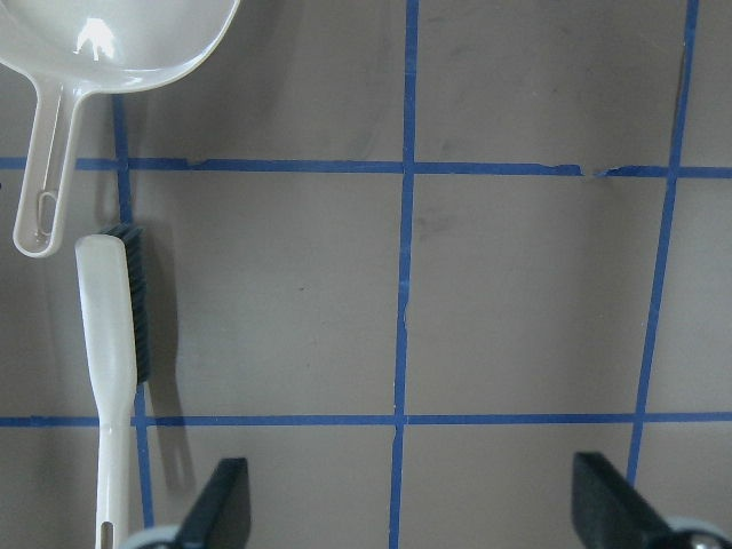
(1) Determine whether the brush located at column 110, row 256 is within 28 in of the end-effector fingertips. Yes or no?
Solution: Yes.
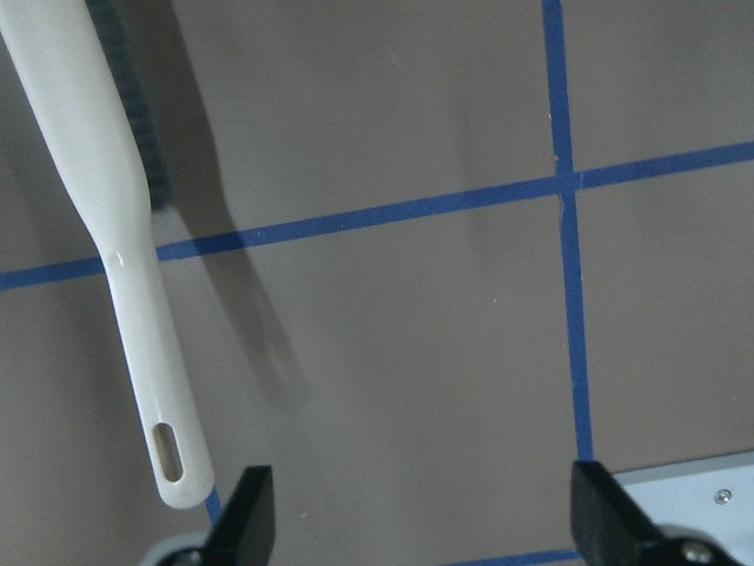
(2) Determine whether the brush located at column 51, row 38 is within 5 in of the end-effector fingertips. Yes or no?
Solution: No.
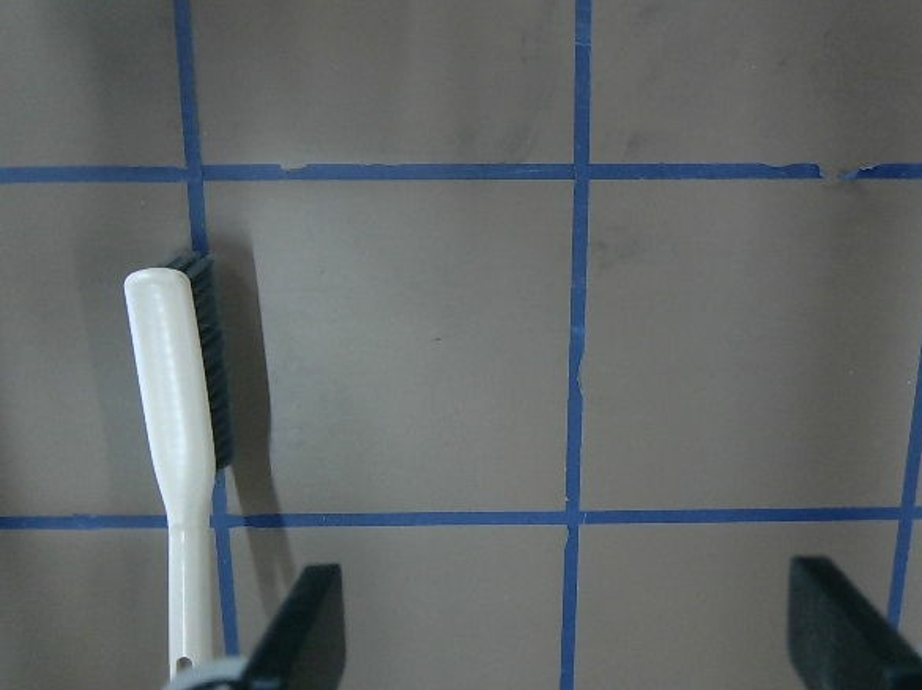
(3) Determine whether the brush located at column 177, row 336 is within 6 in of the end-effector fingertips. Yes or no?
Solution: No.
